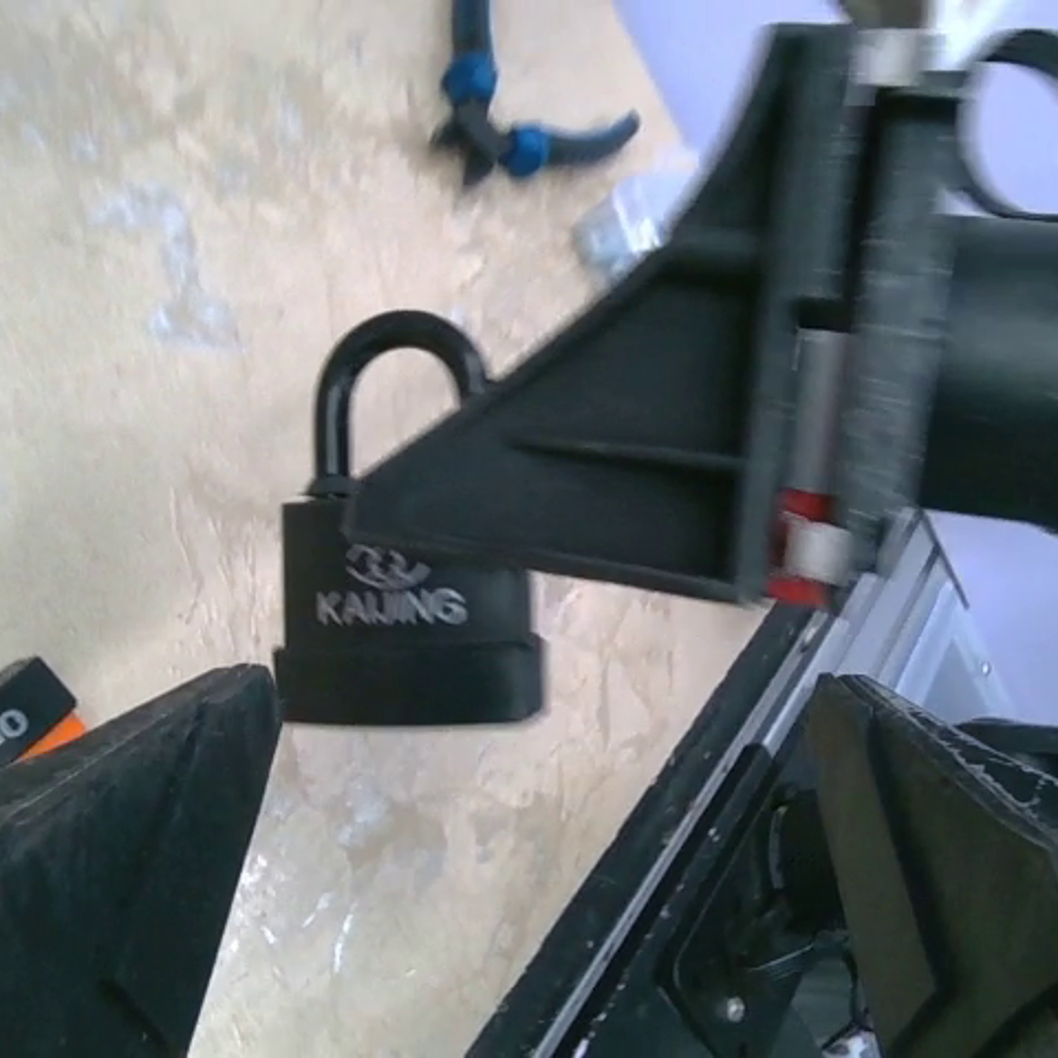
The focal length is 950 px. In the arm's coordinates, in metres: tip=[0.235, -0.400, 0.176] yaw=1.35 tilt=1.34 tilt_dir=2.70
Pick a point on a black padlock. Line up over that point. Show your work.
Black padlock: at (408, 631)
Going straight down, the gripper lands at: (138, 797)
Error right in the picture ≈ 0.006 m
Error up in the picture ≈ 0.023 m
Picture right, in the arm's axes = (cos(yaw), sin(yaw)) = (cos(1.35), sin(1.35)) = (0.219, 0.976)
Picture up, in the arm's axes = (-sin(yaw), cos(yaw)) = (-0.976, 0.219)
Move = error right * picture right + error up * picture up = 0.006 * (0.219, 0.976) + 0.023 * (-0.976, 0.219) = (-0.021, 0.011) m
Goal = tip + move = (0.235, -0.400) + (-0.021, 0.011) = (0.214, -0.389) m
Distance to move = sqrt((-0.021)^2 + 0.011^2) = 0.024 m
Lined up to begin with (within 0.02 m)? 0.024 >= 0.02, so no
